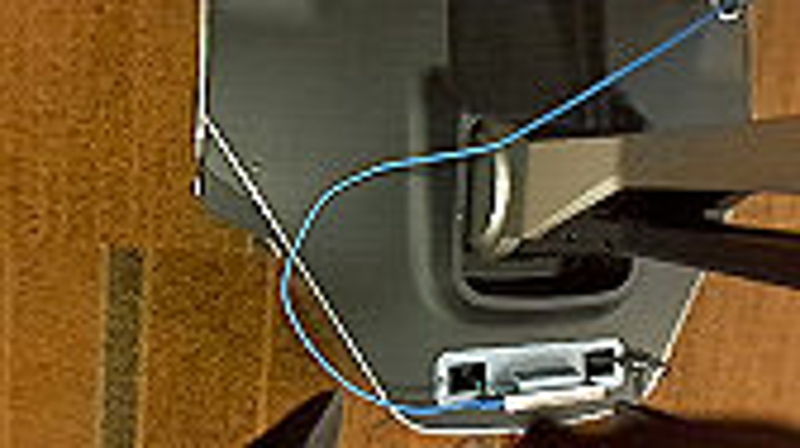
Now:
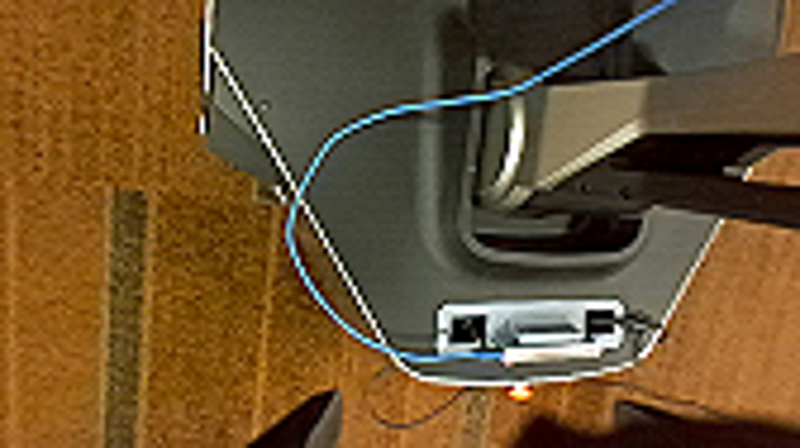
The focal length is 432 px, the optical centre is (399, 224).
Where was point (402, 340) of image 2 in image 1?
[401, 393]
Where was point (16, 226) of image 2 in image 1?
[11, 288]
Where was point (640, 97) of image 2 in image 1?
[617, 153]
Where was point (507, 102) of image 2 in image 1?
[491, 156]
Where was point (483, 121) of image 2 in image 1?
[469, 174]
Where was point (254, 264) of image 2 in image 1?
[251, 316]
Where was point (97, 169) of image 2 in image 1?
[93, 228]
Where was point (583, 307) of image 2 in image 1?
[582, 349]
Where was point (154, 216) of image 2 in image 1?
[150, 272]
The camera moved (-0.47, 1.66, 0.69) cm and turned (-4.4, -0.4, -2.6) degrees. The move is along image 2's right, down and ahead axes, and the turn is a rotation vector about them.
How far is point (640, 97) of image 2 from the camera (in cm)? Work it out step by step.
In image 1: (617, 153)
Lens distortion: small
Without the rotation = (617, 153) rotated by (4.4, 0.4, 2.6) degrees = (628, 128)
Parallax in y = 128 - 97 = 31 px
Pixels from centre = 128 - 224 = -96 px
Depth = (focal length * move down - pixels from centre * move ahead) / parallax = (432 * 1.66 - (-96) * 0.69) / 31 = (717.12 - (-66.24)) / 31 = 783.36 / 31 = 25.3 cm
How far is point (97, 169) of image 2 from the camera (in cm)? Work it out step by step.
In image 1: (93, 228)
Lens distortion: small
Without the rotation = (93, 228) rotated by (4.4, 0.4, 2.6) degrees = (97, 181)
Parallax in y = 181 - 169 = 12 px
Pixels from centre = 181 - 224 = -43 px
Depth = (focal length * move down - pixels from centre * move ahead) / parallax = (432 * 1.66 - (-43) * 0.69) / 12 = (717.12 - (-29.67)) / 12 = 746.79 / 12 = 62.2 cm
